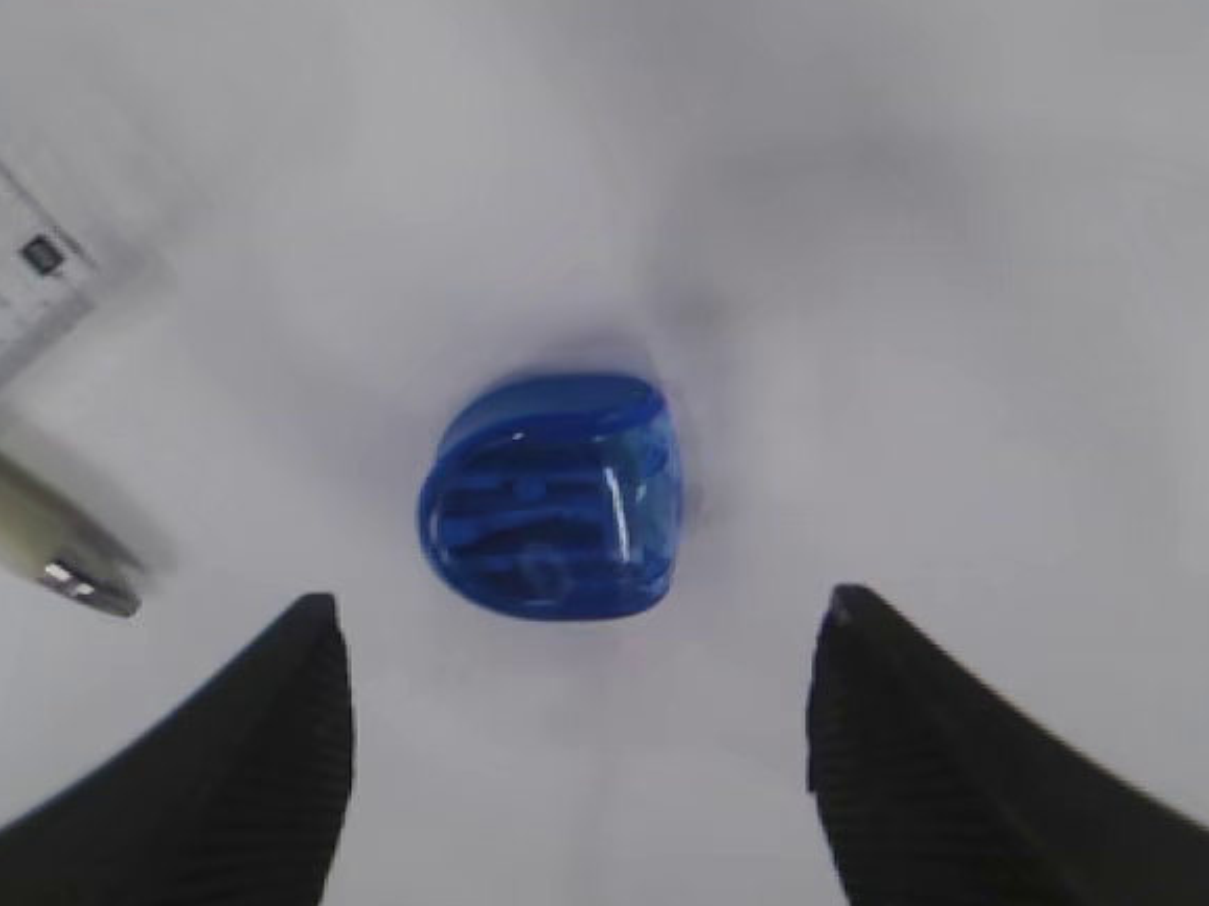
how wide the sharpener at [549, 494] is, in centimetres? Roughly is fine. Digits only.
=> 4
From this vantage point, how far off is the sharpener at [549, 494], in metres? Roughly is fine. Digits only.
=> 0.16
